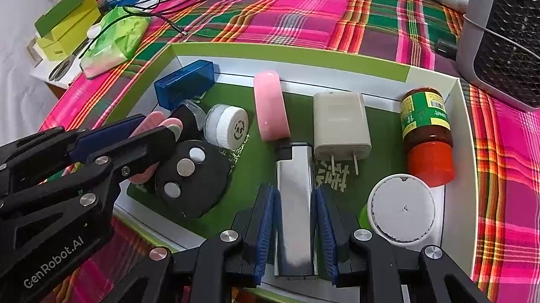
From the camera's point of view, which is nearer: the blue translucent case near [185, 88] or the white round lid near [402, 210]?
The nearer one is the white round lid.
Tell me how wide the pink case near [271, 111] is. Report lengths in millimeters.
Maybe 18 millimeters.
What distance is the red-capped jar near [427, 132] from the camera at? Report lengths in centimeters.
I'd estimate 11.2 centimeters.
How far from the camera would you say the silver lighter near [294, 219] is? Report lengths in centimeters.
11.2 centimeters from the camera.
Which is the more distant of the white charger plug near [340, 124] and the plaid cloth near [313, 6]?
It would be the plaid cloth.
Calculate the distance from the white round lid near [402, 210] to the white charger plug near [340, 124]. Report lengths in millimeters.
Around 60 millimeters.
